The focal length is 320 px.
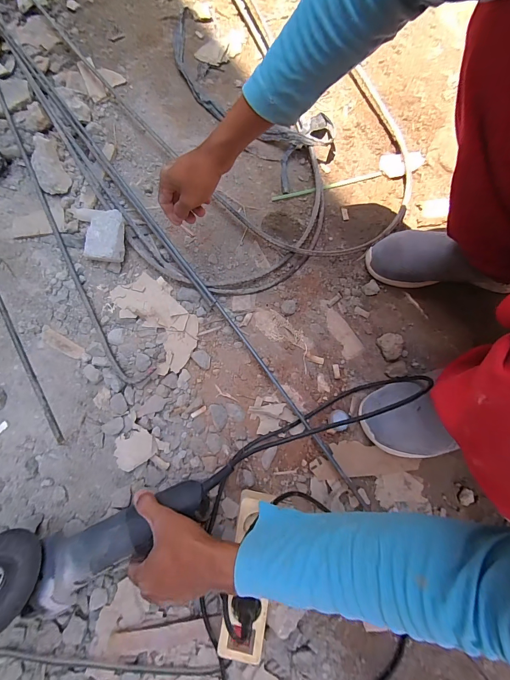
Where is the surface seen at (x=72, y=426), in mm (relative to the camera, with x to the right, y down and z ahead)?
(-292, 129, 499)

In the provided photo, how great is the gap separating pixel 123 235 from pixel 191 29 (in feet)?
2.069

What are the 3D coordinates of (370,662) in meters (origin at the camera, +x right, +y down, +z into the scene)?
(0.150, 0.423, 0.493)

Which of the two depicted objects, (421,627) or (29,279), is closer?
(421,627)

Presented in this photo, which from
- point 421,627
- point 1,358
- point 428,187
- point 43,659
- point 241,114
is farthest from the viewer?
point 428,187

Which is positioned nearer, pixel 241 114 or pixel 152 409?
pixel 241 114

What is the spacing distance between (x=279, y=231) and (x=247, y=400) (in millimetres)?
313

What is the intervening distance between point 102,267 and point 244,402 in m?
0.364

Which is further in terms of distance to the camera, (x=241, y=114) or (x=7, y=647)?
(x=7, y=647)

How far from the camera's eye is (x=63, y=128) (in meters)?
0.612

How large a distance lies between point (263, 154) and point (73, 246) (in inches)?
16.81

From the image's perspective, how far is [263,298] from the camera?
568 mm

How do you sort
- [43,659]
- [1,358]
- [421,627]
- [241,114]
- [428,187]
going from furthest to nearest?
[428,187] > [1,358] > [43,659] > [241,114] > [421,627]

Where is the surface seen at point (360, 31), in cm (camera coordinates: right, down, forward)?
(9.6, -28.7, 26.5)

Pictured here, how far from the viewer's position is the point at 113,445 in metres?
0.498

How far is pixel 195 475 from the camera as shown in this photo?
1.655 ft

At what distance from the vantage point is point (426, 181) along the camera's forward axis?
2.068ft

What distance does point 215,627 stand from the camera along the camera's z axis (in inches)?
18.27

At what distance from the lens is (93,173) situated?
59.2 centimetres

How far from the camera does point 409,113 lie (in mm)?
661

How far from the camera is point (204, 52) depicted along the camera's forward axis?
2.216 feet

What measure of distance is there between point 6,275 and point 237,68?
67.6 centimetres

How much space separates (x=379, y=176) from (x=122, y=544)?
752mm
